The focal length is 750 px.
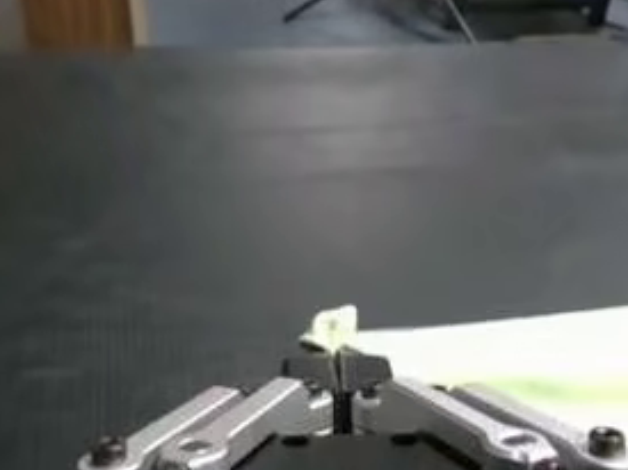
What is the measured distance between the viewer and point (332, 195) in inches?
12.05

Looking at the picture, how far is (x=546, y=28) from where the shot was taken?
2317 mm

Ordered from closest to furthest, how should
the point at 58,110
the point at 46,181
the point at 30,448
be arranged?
the point at 30,448 < the point at 46,181 < the point at 58,110

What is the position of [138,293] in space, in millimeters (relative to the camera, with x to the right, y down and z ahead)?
(-60, 20, 257)

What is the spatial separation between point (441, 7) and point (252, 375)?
7.469 feet

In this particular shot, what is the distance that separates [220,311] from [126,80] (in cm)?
16.0

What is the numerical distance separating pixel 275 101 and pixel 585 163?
0.145 metres

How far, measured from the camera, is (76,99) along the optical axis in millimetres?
348

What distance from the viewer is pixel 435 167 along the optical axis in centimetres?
32.5

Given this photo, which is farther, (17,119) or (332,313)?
(17,119)

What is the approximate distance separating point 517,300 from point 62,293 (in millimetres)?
157

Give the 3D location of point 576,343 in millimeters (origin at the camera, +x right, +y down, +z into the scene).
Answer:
(90, 37, 262)

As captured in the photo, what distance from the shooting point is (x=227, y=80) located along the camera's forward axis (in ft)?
1.210

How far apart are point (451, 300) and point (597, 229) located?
3.09 inches

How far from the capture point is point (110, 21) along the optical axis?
86.6 cm

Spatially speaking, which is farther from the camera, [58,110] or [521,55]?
[521,55]

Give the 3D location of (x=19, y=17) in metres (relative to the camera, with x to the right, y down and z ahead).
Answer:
(-0.373, -0.276, 0.926)

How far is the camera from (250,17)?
7.631 feet

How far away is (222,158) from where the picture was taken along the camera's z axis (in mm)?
319

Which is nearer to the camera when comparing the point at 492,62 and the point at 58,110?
the point at 58,110

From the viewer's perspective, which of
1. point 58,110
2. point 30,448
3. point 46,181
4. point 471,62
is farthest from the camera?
point 471,62

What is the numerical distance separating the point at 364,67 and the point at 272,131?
3.06 inches

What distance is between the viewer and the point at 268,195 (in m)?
0.304
